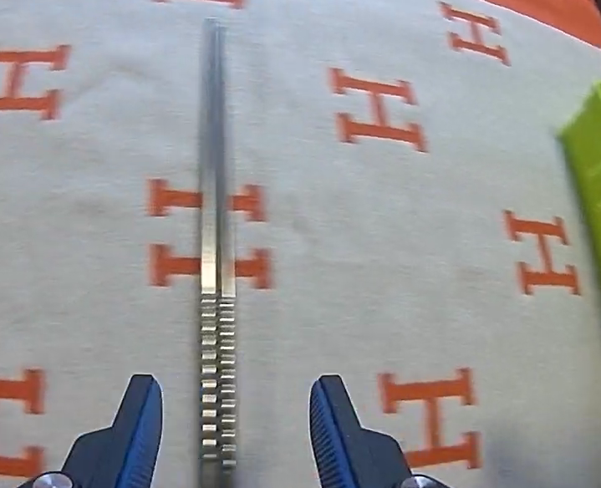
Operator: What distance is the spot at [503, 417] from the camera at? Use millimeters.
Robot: 212 millimeters.
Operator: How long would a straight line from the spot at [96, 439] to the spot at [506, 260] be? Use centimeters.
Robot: 21.2 centimeters.
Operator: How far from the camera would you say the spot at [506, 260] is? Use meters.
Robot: 0.243 meters.
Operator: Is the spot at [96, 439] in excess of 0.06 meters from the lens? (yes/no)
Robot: Yes.
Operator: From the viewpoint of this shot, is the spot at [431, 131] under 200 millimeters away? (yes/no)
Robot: No.
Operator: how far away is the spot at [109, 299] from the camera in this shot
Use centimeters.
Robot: 18.0 centimeters.
